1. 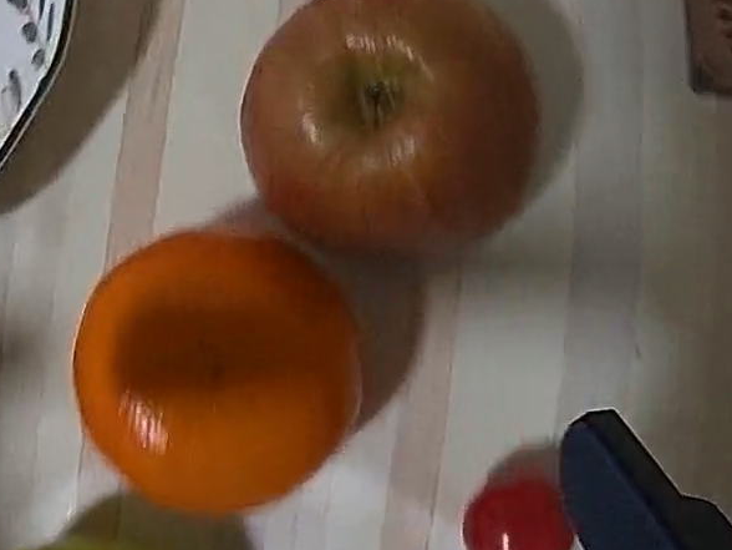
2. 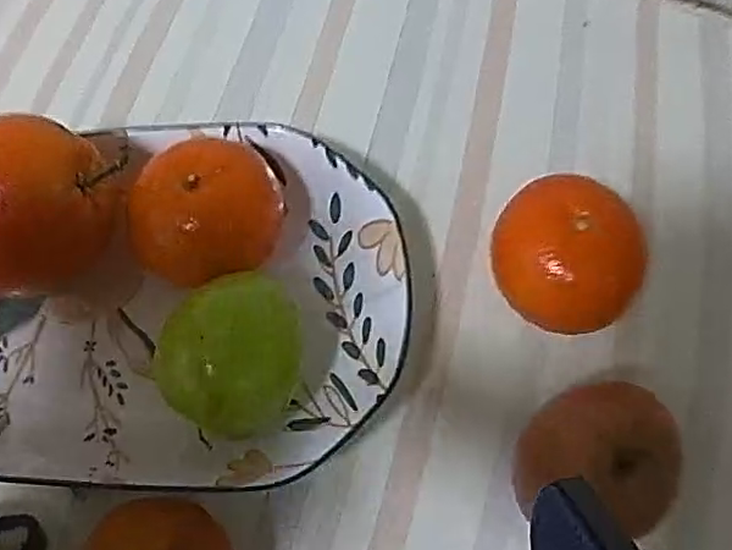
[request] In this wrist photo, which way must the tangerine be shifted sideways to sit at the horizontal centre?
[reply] left
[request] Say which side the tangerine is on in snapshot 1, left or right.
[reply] left
